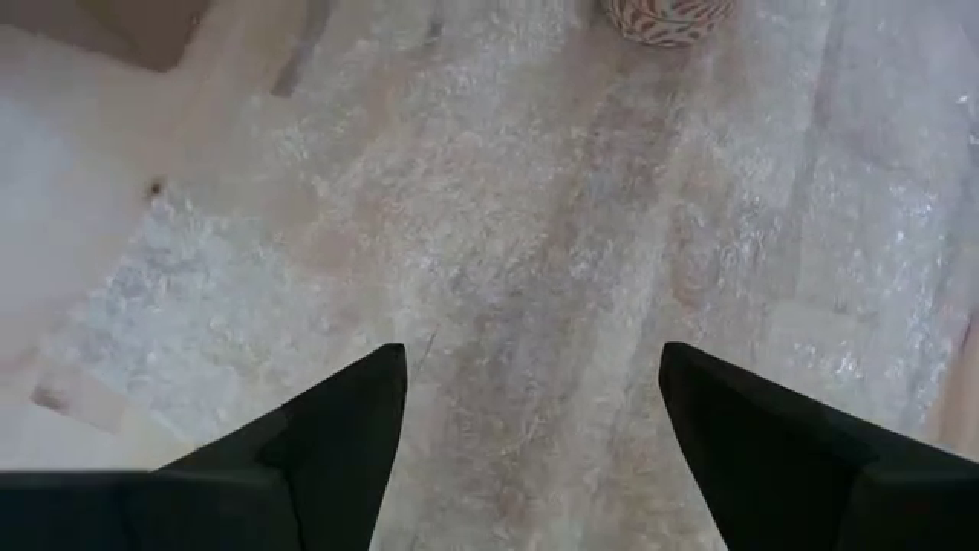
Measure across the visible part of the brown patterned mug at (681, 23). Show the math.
Real size: about 4.7 cm
Edge pixels: (614, 23), (718, 23)
Size in the image = 718 - 614 = 104 px
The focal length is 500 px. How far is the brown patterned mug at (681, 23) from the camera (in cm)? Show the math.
Distance from the camera = focal length * real size / size in the image = 500 * 4.7 / 104 = 22.6 cm
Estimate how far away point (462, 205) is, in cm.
21.5
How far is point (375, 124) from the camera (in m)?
0.224
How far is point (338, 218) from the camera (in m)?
0.215
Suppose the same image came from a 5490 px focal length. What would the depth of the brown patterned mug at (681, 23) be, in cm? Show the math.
Distance from the camera = focal length * real size / size in the image = 5490 * 4.7 / 104 = 248.1 cm
